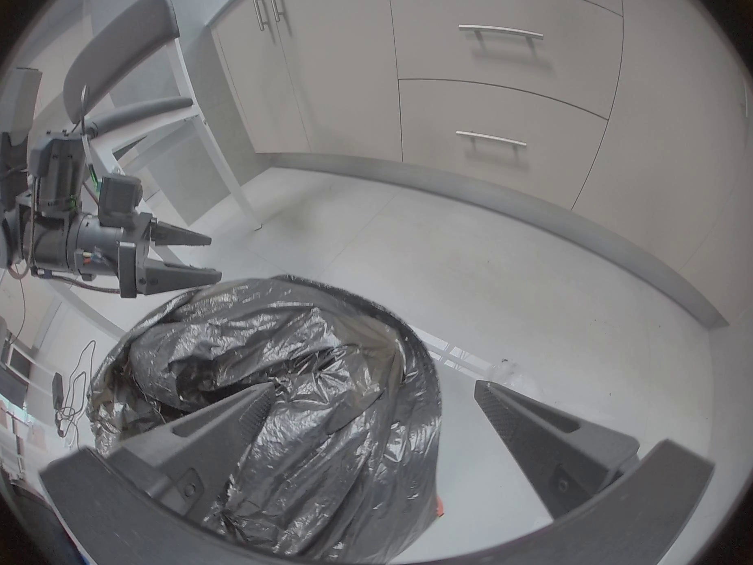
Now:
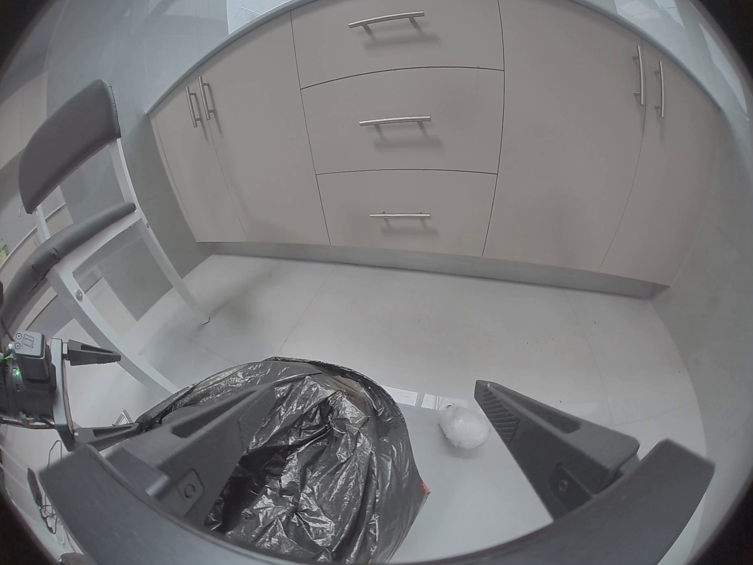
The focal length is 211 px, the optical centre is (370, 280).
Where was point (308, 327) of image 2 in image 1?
[366, 245]
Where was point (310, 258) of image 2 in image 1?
[375, 177]
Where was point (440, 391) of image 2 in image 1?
[497, 342]
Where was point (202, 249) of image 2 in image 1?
[261, 160]
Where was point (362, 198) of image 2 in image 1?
[450, 111]
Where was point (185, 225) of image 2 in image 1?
[245, 134]
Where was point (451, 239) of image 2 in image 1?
[542, 181]
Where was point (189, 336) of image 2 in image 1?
[239, 241]
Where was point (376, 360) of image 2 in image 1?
[434, 292]
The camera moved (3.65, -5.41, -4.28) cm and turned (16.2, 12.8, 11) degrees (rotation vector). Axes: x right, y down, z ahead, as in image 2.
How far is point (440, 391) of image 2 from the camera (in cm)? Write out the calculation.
In image 1: (497, 342)
Lens distortion: too large to triangulate
Depth by eye ≈ 38.5 cm
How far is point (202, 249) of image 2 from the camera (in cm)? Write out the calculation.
In image 1: (261, 160)
Lens distortion: too large to triangulate
Depth by eye ≈ 93.1 cm
